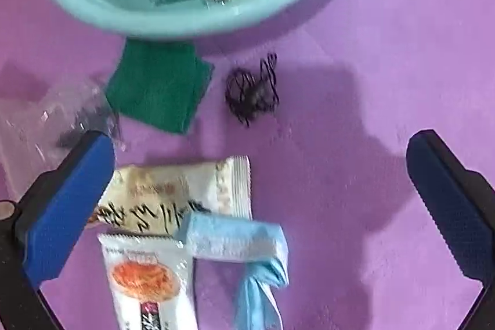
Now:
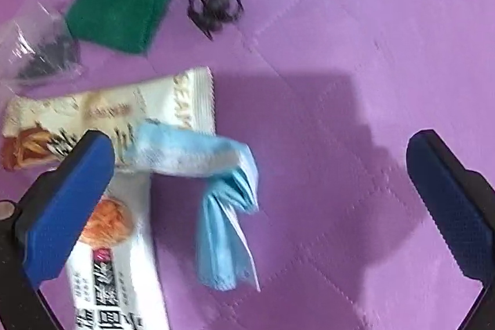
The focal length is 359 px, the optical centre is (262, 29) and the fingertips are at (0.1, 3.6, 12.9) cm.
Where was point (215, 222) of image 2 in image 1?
[253, 294]
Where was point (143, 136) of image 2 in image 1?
[192, 225]
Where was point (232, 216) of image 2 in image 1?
[267, 290]
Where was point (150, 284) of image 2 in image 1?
out of view
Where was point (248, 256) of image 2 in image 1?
[277, 315]
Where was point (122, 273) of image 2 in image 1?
[167, 323]
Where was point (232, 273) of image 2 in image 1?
[263, 326]
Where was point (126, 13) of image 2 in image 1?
[166, 94]
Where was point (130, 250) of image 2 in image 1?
[176, 306]
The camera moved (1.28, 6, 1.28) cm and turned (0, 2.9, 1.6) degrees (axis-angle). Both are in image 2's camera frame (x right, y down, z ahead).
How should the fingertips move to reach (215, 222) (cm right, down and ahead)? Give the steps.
Match in image 1: (253, 294)
Lens distortion: too large to triangulate
Estimated depth ≈ 14.8 cm
Right of the camera ≈ -2.2 cm
Down from the camera ≈ 8.9 cm
Offset = (right, down, depth) − fingertips = (-2.2, 8.9, 14.8) − (0.1, 3.6, 12.9) = (-2.3, 5.3, 1.9) cm
Between the fingers? no
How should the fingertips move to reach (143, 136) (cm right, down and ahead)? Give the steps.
Match in image 1: (192, 225)
Lens distortion: too large to triangulate
Estimated depth ≈ 16.4 cm
Right of the camera ≈ -5.9 cm
Down from the camera ≈ 5.3 cm
Offset = (right, down, depth) − fingertips = (-5.9, 5.3, 16.4) − (0.1, 3.6, 12.9) = (-6.0, 1.7, 3.5) cm
Between the fingers? no
